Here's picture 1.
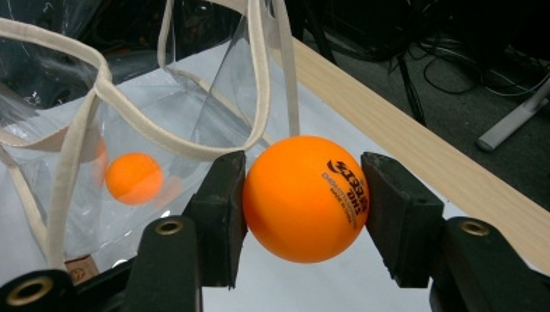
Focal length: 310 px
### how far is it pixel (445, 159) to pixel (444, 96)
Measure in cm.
It comes to 121.0 centimetres.

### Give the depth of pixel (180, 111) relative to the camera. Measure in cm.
It's 40.7 centimetres away.

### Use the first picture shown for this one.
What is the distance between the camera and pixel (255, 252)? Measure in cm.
Around 29.1 centimetres.

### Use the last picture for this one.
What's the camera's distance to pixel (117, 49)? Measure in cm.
Somewhere near 33.8 centimetres.

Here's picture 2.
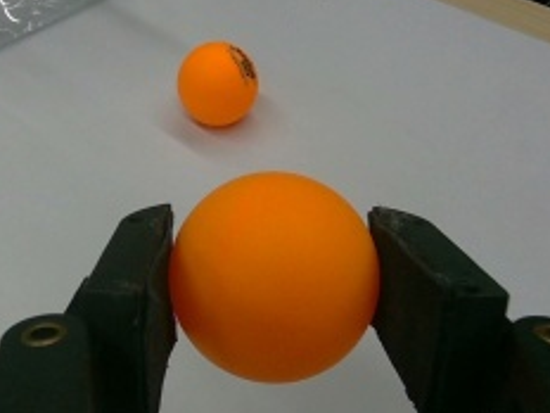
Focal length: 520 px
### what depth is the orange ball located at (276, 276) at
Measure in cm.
8.1 centimetres.

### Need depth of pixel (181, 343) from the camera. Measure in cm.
The camera is 18.4 centimetres from pixel (181, 343).

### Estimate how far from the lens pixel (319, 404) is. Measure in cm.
Approximately 17.6 centimetres.

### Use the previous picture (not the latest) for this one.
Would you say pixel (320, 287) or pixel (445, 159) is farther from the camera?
pixel (445, 159)

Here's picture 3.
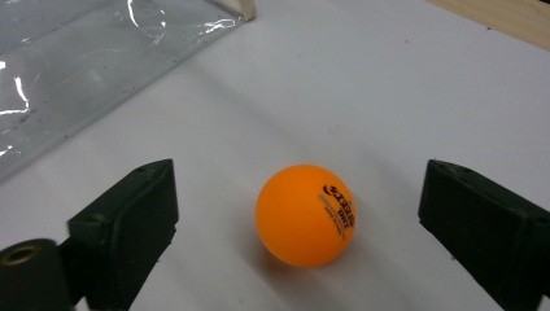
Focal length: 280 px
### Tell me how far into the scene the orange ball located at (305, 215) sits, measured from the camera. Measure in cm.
It's about 9.6 centimetres away.

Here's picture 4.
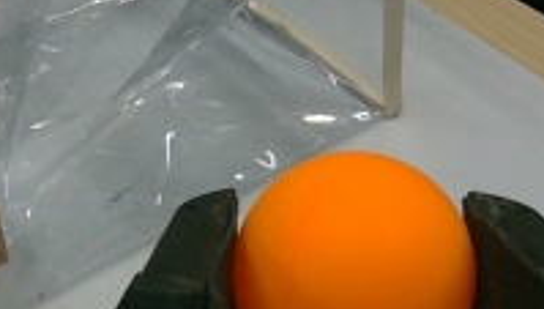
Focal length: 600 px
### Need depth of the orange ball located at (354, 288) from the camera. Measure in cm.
Depth: 8.0 centimetres.

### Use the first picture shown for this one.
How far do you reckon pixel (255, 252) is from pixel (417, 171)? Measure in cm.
I get 22.7 centimetres.

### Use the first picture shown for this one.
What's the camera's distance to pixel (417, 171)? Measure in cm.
Around 37.8 centimetres.

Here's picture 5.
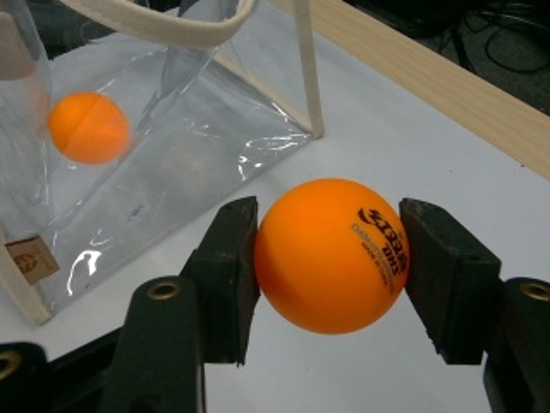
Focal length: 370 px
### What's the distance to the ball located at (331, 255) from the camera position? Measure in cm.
It's roughly 6.9 centimetres from the lens.

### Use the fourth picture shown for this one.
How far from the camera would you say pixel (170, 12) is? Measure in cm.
That's 42.2 centimetres.

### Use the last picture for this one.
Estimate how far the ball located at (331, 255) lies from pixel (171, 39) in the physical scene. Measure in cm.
The distance is about 9.9 centimetres.

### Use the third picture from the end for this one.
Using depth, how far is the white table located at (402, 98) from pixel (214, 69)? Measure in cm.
The distance is about 11.9 centimetres.

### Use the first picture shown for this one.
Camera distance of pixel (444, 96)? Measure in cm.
I'd say 141.9 centimetres.

